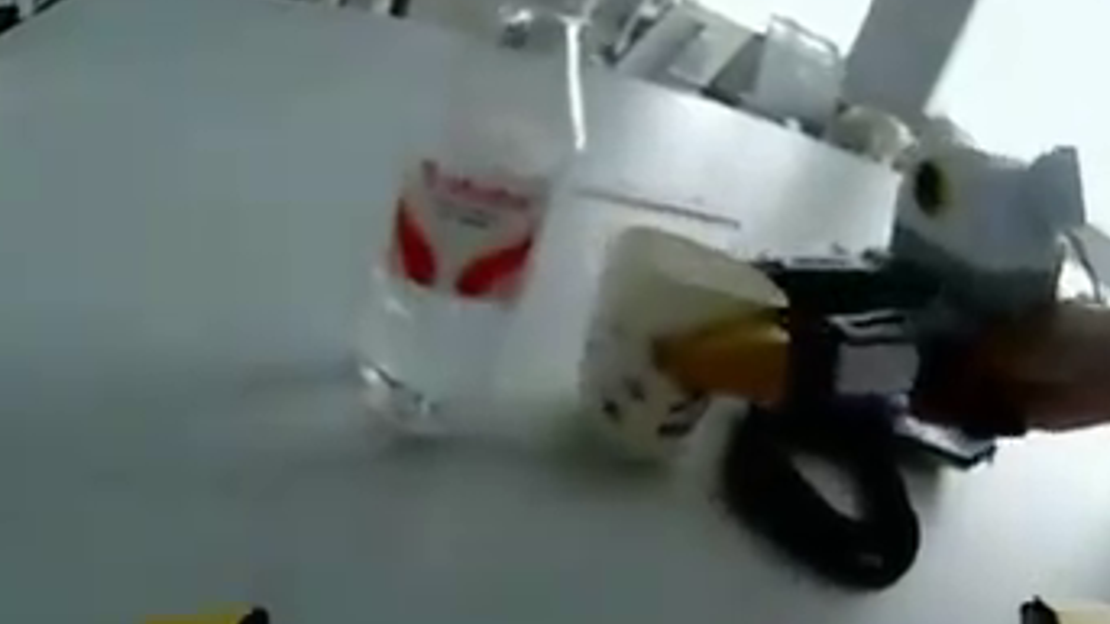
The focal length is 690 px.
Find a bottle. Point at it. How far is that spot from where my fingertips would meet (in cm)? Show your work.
Where the fingertips would meet: pixel (612, 588), depth ≈ 12.4 cm
Bottle: pixel (477, 192), depth ≈ 20.2 cm
Forward = object depth - fingertip depth = 20.2 - 12.4 = 7.8 cm
Right of the fingertips ≈ -4.2 cm
Down from the fingertips ≈ -9.0 cm
Distance = √(forward² + right² + down²) = √(7.8² + (-4.2)² + (-9.0)²) = 12.6 cm
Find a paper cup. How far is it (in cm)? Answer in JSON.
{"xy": [671, 286], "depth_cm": 25.3}
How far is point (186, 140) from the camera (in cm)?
37.6
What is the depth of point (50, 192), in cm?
27.1
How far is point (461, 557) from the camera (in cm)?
21.2
